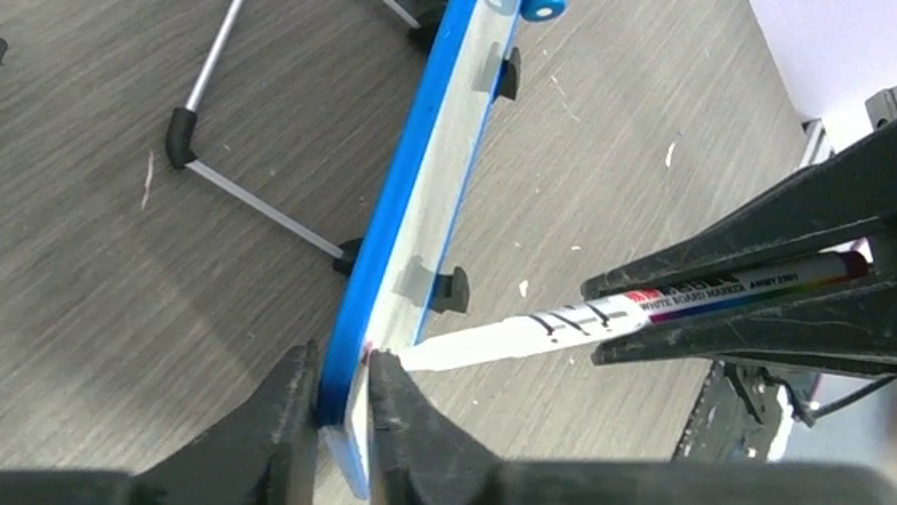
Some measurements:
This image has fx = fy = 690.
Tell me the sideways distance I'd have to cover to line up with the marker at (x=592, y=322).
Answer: 6.3 centimeters right, roughly.
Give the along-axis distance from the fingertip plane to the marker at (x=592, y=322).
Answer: Approx. 2.0 centimeters.
